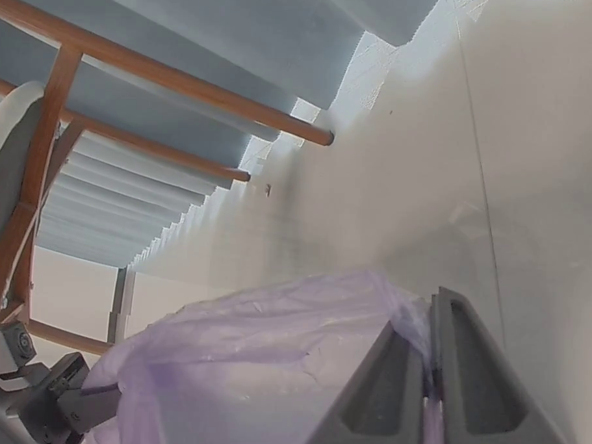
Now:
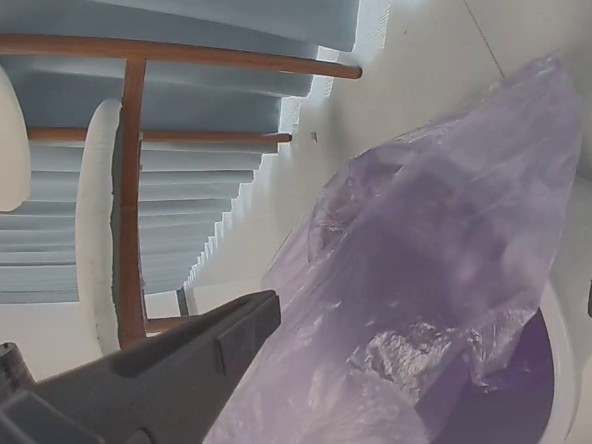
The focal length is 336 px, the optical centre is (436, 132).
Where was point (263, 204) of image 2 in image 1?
[207, 233]
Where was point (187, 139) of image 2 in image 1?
[133, 144]
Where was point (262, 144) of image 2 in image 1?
[216, 176]
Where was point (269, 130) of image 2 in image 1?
[228, 163]
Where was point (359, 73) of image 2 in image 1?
[329, 140]
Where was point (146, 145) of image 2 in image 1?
[89, 134]
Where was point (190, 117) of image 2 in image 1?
[143, 122]
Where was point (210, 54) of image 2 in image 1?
[154, 68]
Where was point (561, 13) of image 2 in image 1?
out of view
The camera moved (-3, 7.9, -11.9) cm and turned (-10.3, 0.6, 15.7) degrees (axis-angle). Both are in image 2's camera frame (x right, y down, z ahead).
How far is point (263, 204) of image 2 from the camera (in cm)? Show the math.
Same point in image 1: (207, 233)
Lens distortion: too large to triangulate
Depth ~ 99.1 cm
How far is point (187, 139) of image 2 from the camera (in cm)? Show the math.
Same point in image 1: (133, 144)
Lens distortion: too large to triangulate
Depth ~ 65.3 cm
